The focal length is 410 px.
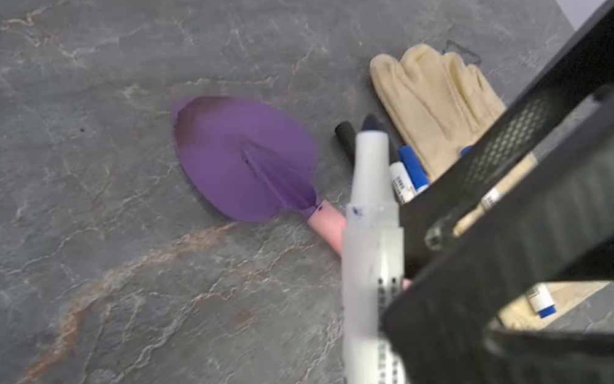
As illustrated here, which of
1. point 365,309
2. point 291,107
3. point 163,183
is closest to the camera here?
point 365,309

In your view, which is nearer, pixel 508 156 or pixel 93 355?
pixel 508 156

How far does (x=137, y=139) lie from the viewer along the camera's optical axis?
27.0 cm

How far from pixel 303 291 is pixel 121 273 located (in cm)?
9.7

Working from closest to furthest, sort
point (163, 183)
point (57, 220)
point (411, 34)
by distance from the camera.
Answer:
point (57, 220) < point (163, 183) < point (411, 34)

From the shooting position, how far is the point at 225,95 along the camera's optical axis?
11.99 inches

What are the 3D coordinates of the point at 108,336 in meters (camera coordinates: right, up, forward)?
(-0.096, -0.067, 0.211)

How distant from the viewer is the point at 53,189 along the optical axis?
0.793 feet

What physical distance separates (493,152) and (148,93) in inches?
9.60

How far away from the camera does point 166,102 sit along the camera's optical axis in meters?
0.289

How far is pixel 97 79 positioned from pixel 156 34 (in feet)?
0.174

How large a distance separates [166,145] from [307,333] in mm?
137

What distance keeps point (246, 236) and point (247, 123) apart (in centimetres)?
6.5

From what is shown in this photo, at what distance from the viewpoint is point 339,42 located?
0.367 meters

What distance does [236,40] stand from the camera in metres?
0.333

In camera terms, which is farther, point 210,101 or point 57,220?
point 210,101

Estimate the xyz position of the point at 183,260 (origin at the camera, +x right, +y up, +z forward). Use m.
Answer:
(-0.067, -0.037, 0.240)

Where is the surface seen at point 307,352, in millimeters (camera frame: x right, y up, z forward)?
(1, -86, 231)

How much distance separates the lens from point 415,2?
0.432 metres

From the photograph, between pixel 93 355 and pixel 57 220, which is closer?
pixel 93 355

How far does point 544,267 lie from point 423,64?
0.346 m

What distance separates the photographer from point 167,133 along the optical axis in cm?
27.7

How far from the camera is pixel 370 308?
0.275 ft
